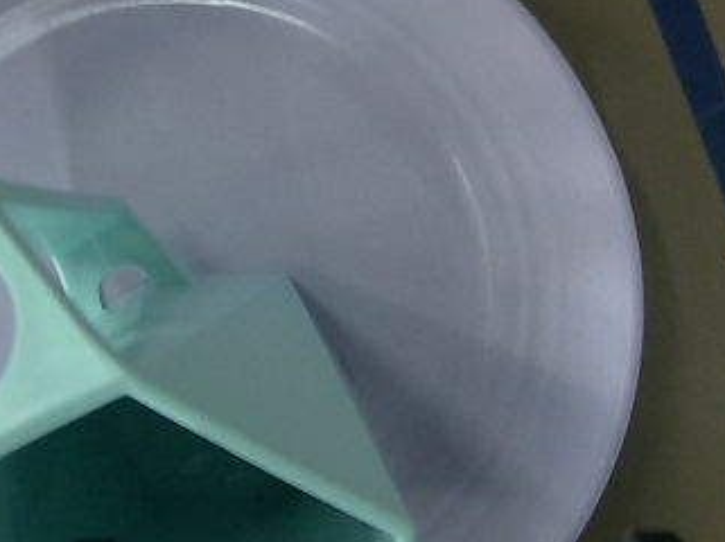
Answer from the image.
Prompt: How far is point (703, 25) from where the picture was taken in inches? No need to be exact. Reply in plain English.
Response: Point (703, 25) has a depth from the camera of 9 inches.

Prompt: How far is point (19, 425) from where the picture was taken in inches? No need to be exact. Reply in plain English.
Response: Point (19, 425) has a depth from the camera of 7 inches.

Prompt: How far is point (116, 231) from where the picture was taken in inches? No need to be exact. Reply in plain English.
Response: Point (116, 231) has a depth from the camera of 10 inches.

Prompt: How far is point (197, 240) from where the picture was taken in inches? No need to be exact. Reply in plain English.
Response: Point (197, 240) has a depth from the camera of 10 inches.

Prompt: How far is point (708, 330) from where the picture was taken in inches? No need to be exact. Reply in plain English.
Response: Point (708, 330) has a depth from the camera of 10 inches.

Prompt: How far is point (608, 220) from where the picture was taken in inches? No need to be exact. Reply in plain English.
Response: Point (608, 220) has a depth from the camera of 10 inches.

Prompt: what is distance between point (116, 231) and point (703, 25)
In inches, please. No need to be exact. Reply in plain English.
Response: Between point (116, 231) and point (703, 25), the distance is 6 inches.

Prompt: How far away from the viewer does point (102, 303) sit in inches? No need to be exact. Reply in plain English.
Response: From the lens, point (102, 303) is about 10 inches away.

